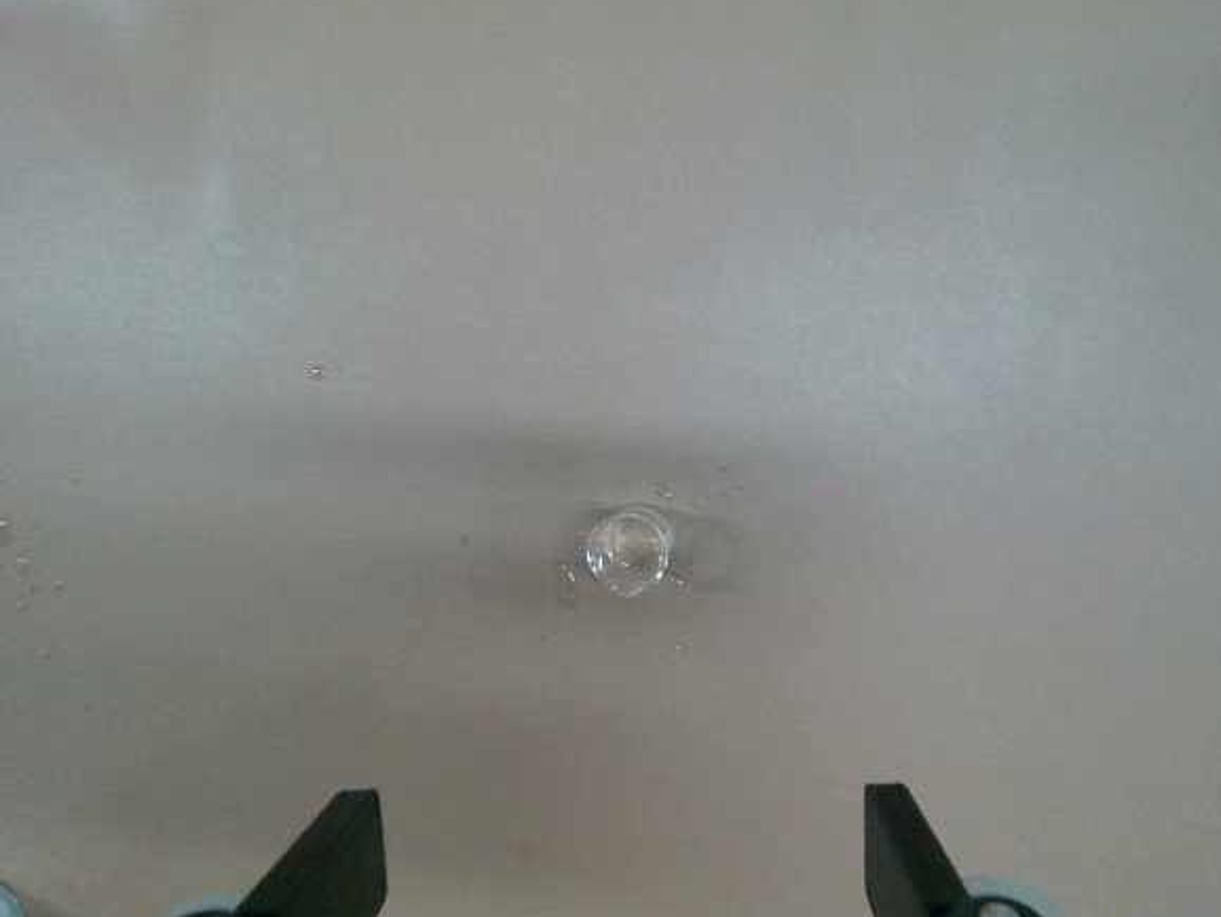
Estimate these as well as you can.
1. Check whether the width of the cup is under 30mm. Answer yes or no.
No
